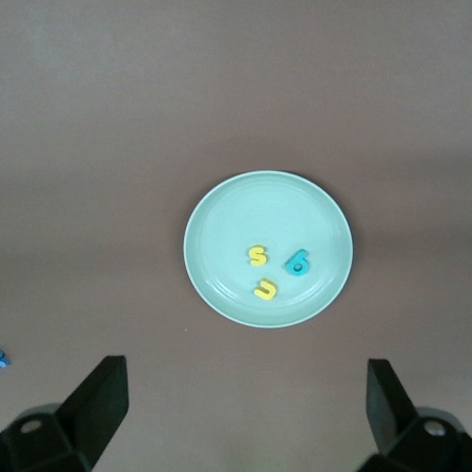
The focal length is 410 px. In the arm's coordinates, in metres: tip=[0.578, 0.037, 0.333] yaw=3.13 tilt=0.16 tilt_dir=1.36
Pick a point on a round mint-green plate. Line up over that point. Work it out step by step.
Round mint-green plate: pixel (273, 211)
Where the gripper would land: (274, 193)
Error right in the picture ≈ -0.002 m
Error up in the picture ≈ -0.022 m
Picture right, in the arm's axes = (cos(yaw), sin(yaw)) = (cos(3.13), sin(3.13)) = (-1.000, 0.012)
Picture up, in the arm's axes = (-sin(yaw), cos(yaw)) = (-0.012, -1.000)
Move = error right × picture right + error up × picture up = -0.002 × (-1.000, 0.012) + (-0.022) × (-0.012, -1.000) = (0.002, 0.022) m
Target = tip + move = (0.578, 0.037) + (0.002, 0.022) = (0.580, 0.059) m
Distance to move = √(0.002² + 0.022²) = 0.022 m
Already lined up (within 0.02 m)? 0.022 ≥ 0.02, so no
